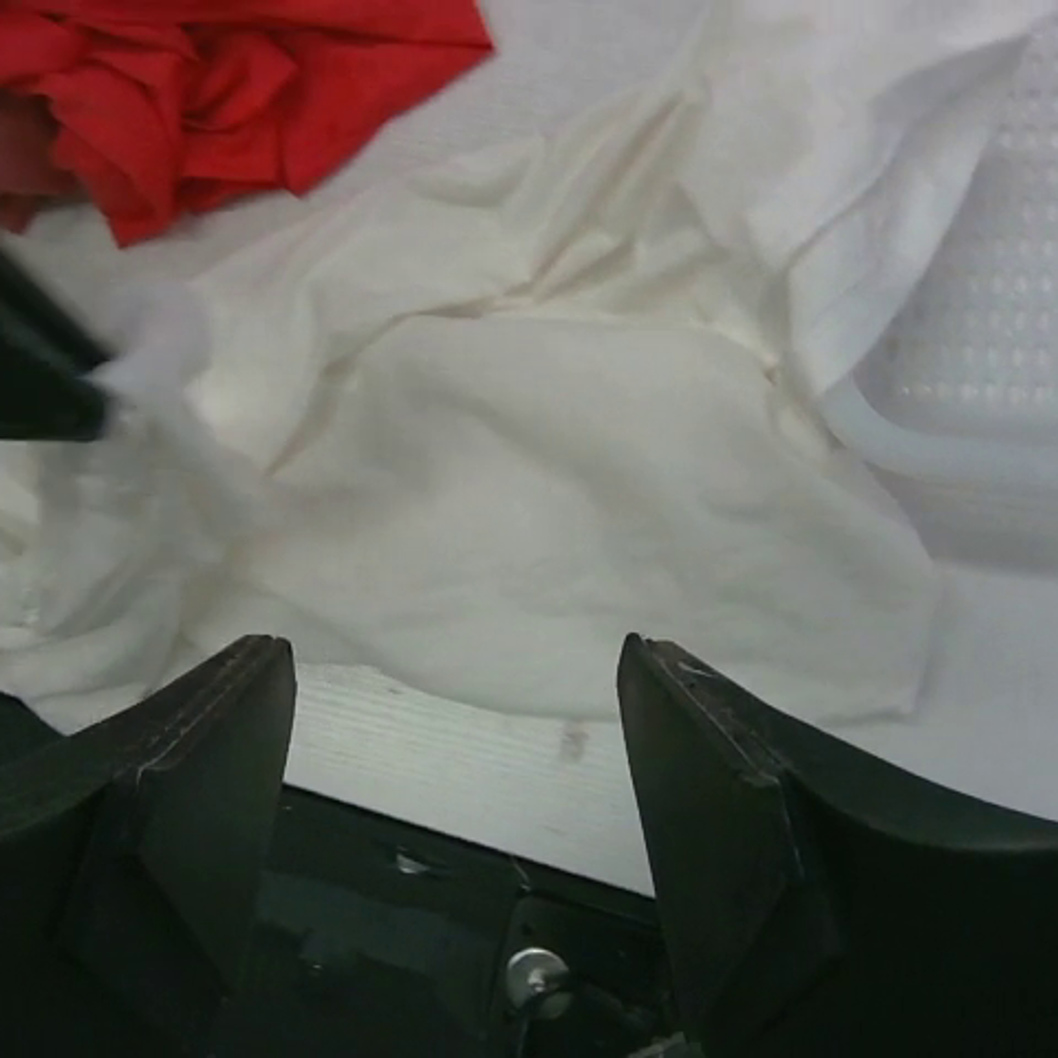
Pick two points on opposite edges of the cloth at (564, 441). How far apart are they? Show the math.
Actual size ≈ 26.0 cm
Edges: (545, 711), (588, 112)
Apparent size = √((588 − 545)² + (711 − 112)²) = 601 px
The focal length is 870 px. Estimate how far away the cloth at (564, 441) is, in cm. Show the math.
Depth = focal length × actual size / apparent size = 870 × 26.0 / 601 = 37.6 cm
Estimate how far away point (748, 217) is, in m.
0.295
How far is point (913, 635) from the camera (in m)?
0.363
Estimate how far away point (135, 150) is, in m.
0.402
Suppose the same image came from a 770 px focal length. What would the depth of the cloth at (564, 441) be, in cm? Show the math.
Depth = focal length × actual size / apparent size = 770 × 26.0 / 601 = 33.3 cm
